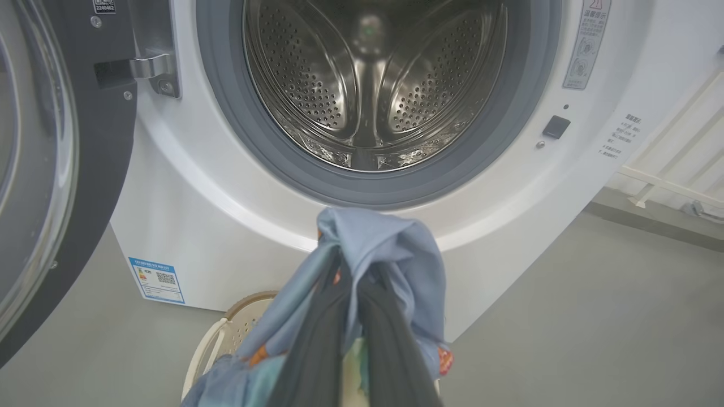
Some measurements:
At what distance from the camera does point (146, 191) appear? Answer in cm. -> 31.4 cm.
How far does point (581, 173) lie from the point of view of this shot? Answer in cm. -> 30.6 cm.
Is point (194, 345) out past 60 cm from the camera? (yes/no) -> No.
Camera-to-point (82, 183) range? Answer in cm. -> 19.8 cm.
How much farther away does point (529, 366) sit than point (142, 254)? Answer in cm. -> 18.4 cm.
Checking: how far is point (382, 73) from point (581, 173)? Answer in cm. -> 37.6 cm.
